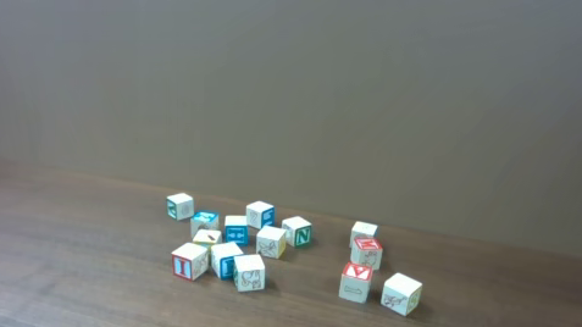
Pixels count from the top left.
Input: Can you confirm whether the cream cube at (402, 292) is wider than 1.8 centimetres? True or false?
Output: True
Input: To get the cream cube at (402, 292) over to the blue-marked cube at (225, 250), would it have to go right or left in the image?
Output: Left
